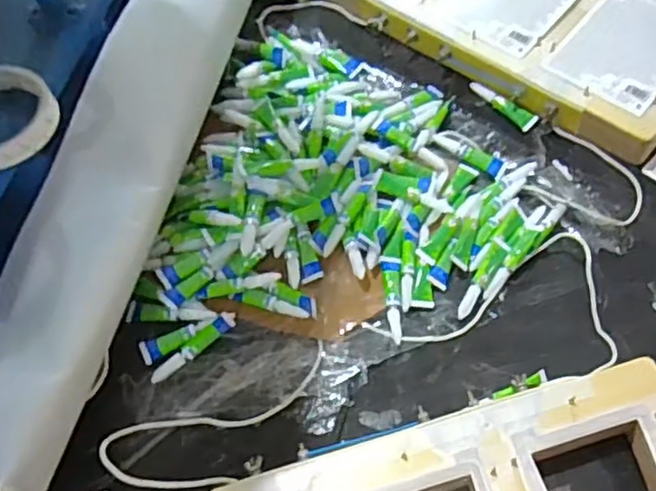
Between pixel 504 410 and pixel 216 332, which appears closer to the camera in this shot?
pixel 504 410

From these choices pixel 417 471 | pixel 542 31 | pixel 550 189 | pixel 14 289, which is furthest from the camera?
pixel 542 31

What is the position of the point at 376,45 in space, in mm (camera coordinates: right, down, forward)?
(59, -219, 771)

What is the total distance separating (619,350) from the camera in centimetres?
53.4

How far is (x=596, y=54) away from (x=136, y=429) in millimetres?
561

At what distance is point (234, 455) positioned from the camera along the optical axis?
0.535m

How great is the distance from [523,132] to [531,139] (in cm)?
1.2

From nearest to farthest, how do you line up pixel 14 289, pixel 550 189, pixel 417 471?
pixel 417 471
pixel 14 289
pixel 550 189

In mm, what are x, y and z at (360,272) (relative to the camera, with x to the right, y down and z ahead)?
(31, 25, 591)

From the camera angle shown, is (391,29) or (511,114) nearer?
(511,114)

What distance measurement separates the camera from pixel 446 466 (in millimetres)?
469

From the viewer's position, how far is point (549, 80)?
660 mm

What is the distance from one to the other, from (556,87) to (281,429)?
0.421 metres

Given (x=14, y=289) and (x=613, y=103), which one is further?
(x=613, y=103)

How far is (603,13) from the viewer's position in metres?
0.695

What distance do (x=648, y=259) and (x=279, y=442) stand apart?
14.51 inches

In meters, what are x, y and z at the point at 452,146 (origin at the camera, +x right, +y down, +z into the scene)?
(0.126, -0.096, 0.663)

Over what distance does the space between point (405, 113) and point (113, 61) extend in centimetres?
26.3

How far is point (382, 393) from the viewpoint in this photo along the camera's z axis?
0.544 meters

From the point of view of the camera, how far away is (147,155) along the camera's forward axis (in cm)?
60.0

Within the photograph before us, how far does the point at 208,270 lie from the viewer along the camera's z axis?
0.616 meters

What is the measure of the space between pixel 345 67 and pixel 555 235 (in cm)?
29.9

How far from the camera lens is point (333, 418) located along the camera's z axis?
539 millimetres
